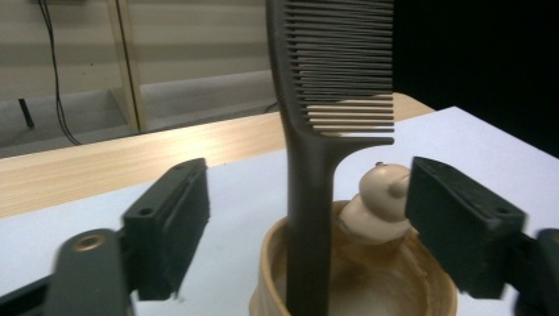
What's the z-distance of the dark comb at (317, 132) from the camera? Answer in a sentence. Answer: The camera sees the dark comb at (317, 132) at a depth of 9.3 centimetres.
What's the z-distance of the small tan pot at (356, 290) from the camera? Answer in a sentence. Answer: The camera sees the small tan pot at (356, 290) at a depth of 15.1 centimetres.
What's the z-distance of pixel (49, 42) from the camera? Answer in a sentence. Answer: The camera sees pixel (49, 42) at a depth of 94.5 centimetres.
